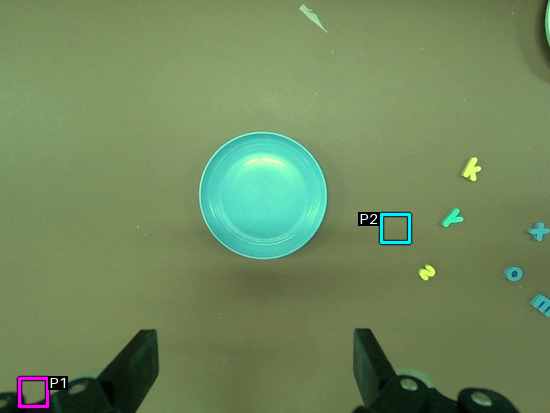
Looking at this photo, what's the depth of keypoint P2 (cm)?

54.4 cm.

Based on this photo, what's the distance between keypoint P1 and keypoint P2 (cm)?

70.6 cm.

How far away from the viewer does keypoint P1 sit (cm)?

60.0 cm.

